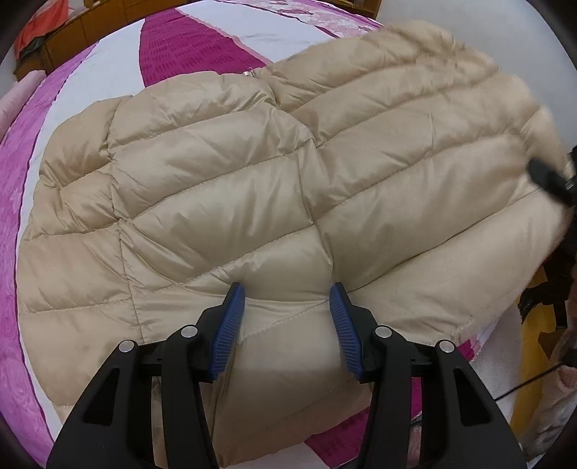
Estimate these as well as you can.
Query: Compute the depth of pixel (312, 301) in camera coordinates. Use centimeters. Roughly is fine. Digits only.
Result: 12
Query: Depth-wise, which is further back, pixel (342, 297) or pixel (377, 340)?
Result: pixel (342, 297)
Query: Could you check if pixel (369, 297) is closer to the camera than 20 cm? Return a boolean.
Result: True
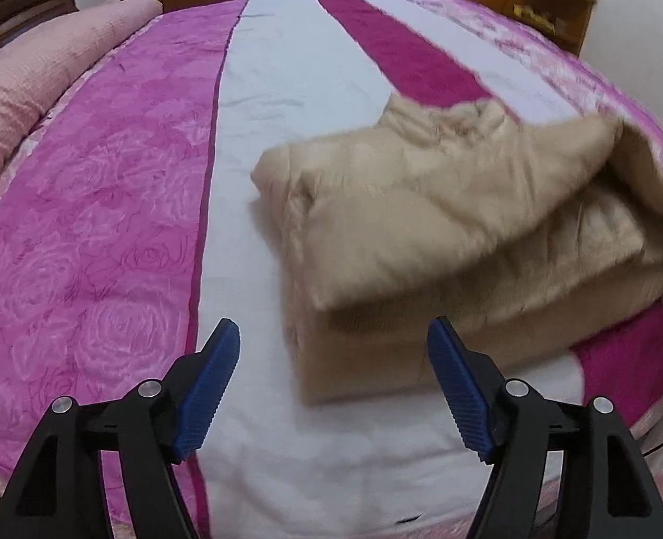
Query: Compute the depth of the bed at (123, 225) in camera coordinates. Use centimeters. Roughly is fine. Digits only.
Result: 29
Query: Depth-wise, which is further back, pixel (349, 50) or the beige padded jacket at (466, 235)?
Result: pixel (349, 50)
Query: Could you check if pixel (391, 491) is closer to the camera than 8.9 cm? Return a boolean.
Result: False
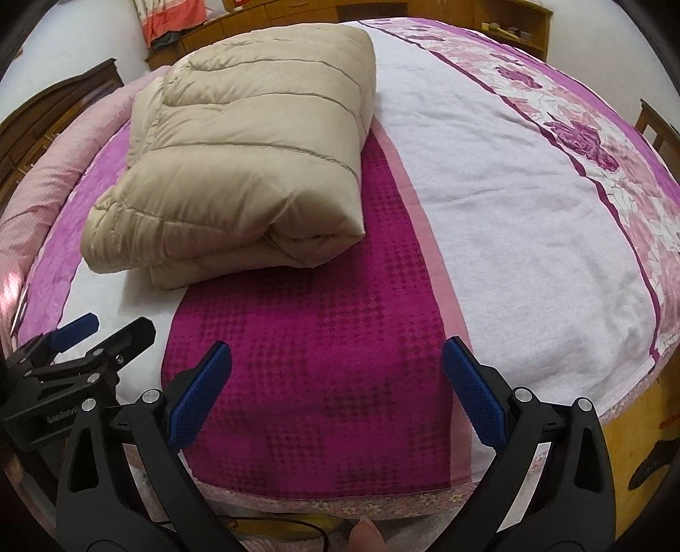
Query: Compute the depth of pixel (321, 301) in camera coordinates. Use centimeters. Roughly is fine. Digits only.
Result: 15
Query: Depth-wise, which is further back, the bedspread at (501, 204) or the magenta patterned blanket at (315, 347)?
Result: bedspread
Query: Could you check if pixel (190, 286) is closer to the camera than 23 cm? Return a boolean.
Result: True
